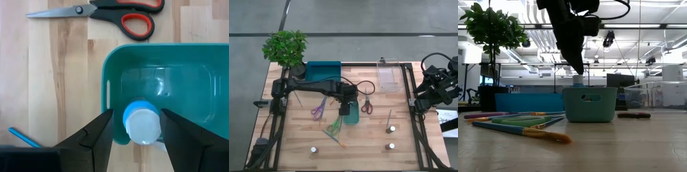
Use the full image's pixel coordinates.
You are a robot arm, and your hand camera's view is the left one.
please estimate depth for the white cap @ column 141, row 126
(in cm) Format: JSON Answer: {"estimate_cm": 11.2}
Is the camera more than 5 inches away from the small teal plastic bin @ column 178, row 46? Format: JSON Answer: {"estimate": true}
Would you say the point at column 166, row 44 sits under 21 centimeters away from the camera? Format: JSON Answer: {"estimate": true}
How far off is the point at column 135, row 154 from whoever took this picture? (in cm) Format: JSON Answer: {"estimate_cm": 21.3}
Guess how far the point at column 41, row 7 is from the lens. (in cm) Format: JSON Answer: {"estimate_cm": 23.3}
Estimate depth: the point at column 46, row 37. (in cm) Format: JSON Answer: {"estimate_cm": 23.1}
